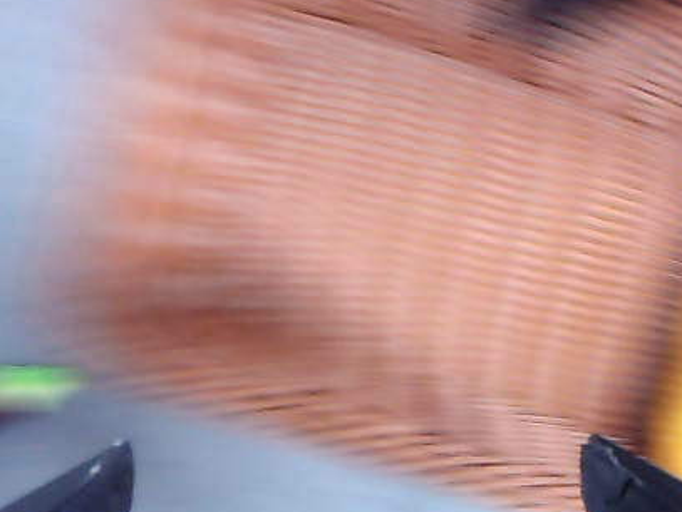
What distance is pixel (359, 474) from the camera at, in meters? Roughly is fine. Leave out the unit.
0.38
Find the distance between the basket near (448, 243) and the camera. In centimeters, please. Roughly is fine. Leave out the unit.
35
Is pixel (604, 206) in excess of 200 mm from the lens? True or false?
true
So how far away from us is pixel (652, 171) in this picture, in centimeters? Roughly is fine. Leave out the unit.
34
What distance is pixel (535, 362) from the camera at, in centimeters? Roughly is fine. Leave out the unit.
36
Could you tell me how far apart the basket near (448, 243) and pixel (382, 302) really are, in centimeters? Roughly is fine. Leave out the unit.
4
